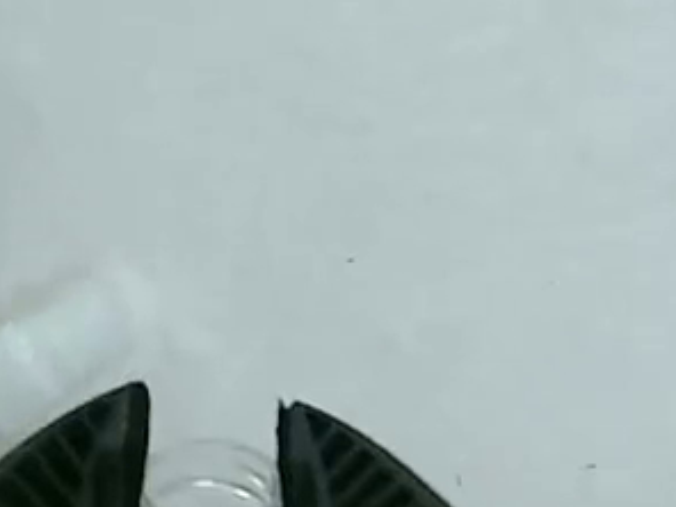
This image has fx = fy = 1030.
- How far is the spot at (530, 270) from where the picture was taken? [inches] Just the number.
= 10.0
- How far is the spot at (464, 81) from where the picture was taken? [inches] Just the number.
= 9.8
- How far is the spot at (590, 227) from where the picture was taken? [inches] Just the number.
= 10.0
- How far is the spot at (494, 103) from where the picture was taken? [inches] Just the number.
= 9.9
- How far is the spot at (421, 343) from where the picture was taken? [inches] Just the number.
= 9.9
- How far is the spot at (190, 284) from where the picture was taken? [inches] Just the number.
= 9.6
